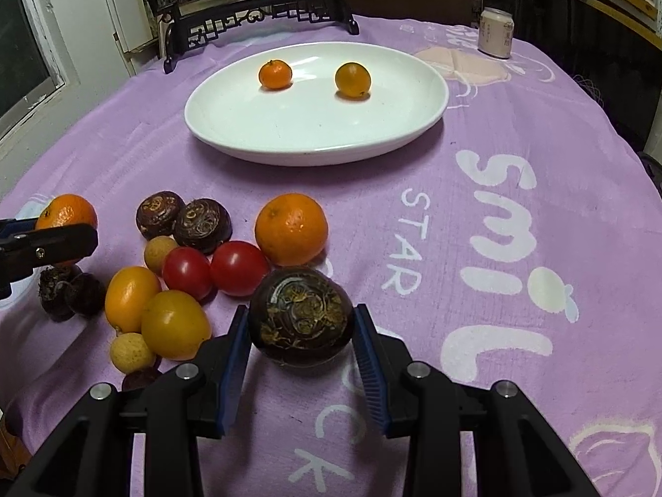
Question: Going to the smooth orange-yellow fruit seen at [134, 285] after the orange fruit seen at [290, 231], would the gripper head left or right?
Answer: left

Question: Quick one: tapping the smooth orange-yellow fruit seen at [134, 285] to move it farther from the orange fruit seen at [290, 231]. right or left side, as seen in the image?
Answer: right

